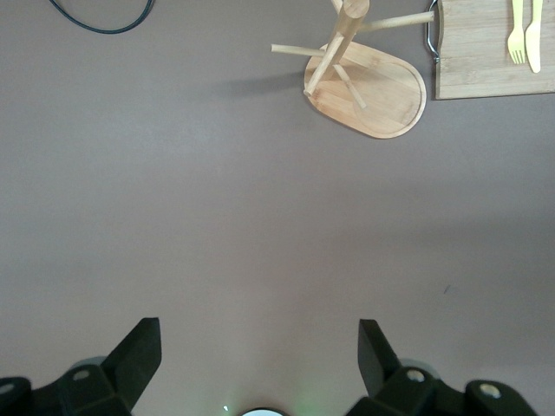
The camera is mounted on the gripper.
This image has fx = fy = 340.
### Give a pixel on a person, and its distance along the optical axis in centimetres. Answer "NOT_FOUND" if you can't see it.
NOT_FOUND

